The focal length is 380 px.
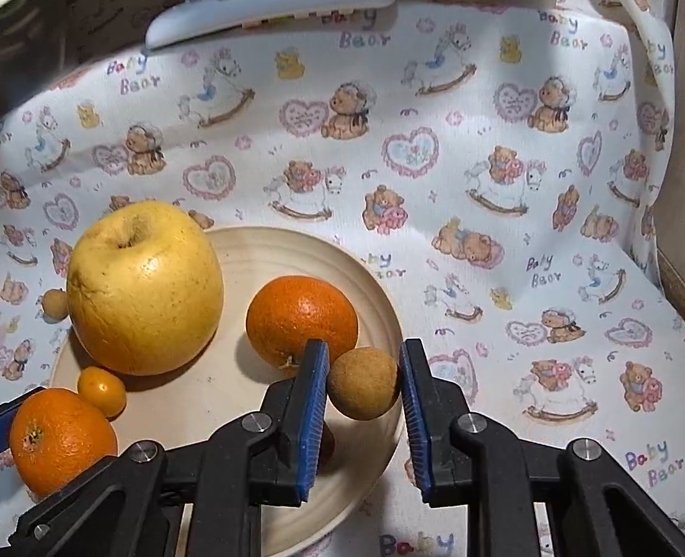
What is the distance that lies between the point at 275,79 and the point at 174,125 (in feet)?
0.224

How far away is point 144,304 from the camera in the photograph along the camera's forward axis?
0.149 m

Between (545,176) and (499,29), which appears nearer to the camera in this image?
(499,29)

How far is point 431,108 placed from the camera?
8.31 inches

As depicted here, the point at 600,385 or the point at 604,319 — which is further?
the point at 604,319

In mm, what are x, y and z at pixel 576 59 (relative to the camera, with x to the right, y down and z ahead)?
(147, -137, 177)

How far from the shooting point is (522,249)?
0.233m

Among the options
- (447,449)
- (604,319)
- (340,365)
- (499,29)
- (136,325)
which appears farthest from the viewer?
(604,319)

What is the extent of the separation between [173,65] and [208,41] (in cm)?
2.5

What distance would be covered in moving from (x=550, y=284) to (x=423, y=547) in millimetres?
201

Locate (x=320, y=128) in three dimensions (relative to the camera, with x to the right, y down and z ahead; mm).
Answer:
(-14, -90, 217)

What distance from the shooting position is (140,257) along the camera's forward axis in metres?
0.151

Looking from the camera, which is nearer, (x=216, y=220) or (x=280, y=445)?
(x=280, y=445)

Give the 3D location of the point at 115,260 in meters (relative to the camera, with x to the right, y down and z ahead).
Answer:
(-0.101, -0.006, 0.147)

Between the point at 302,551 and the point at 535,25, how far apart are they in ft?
0.983

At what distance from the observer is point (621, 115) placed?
202 mm

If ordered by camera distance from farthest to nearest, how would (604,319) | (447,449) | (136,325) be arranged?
(604,319), (136,325), (447,449)

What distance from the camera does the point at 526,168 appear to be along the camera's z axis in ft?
0.703

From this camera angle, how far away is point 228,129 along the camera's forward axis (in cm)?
21.0

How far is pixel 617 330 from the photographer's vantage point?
199 millimetres

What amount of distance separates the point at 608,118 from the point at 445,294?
17.5cm

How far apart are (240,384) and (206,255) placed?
0.066 meters

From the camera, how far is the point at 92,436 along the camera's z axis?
123mm
